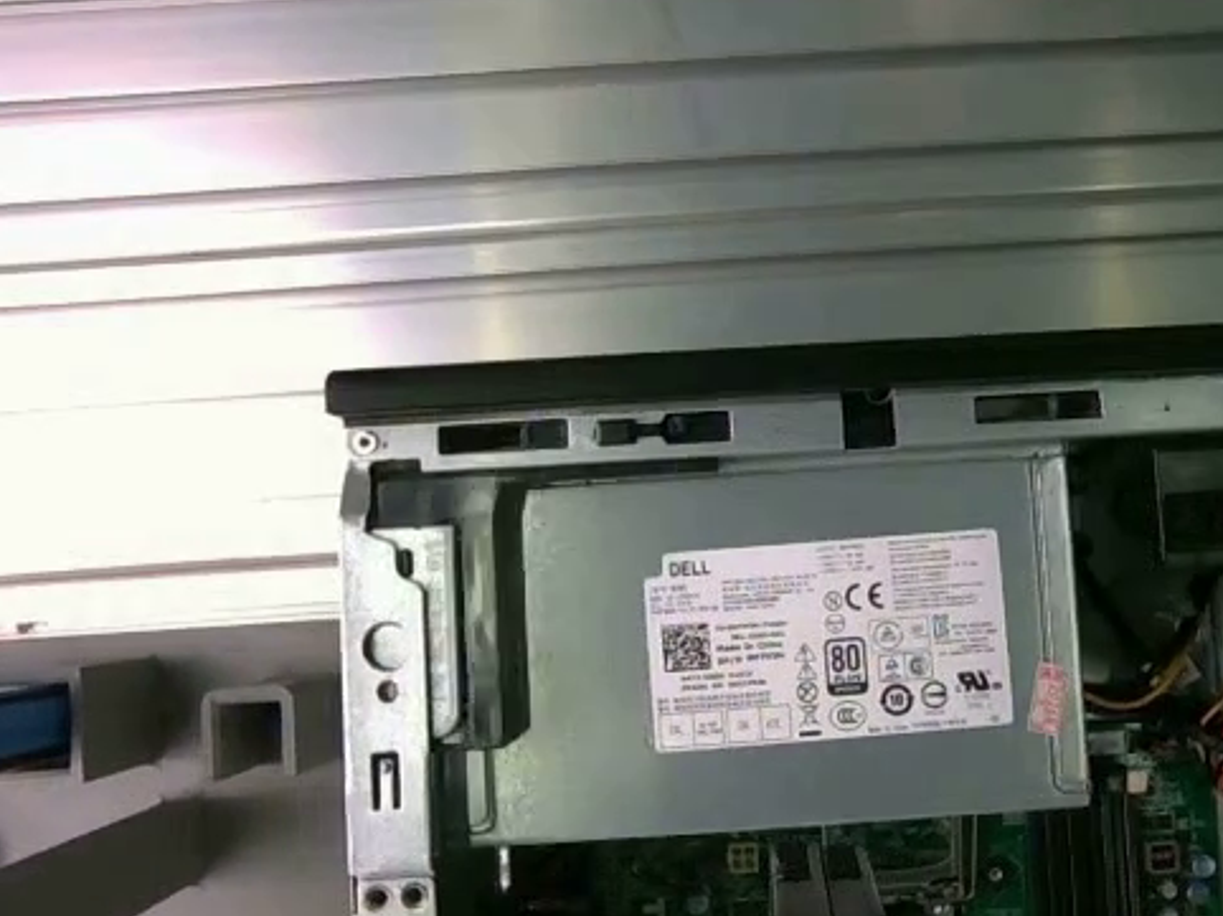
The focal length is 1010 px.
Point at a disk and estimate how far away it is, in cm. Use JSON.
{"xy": [6, 726], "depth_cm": 30.0}
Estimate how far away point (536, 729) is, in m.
0.213
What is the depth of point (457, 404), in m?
0.206
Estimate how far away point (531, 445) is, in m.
0.209
